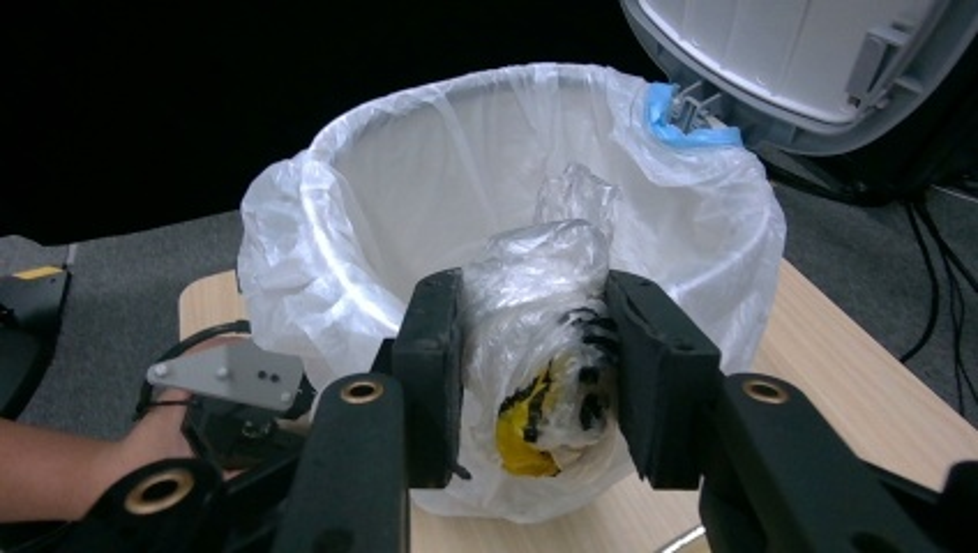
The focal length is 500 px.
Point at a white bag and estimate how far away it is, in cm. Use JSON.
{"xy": [374, 213], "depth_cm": 31.1}
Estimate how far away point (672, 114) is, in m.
0.273
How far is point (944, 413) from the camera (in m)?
0.420
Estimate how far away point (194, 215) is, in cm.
137.1
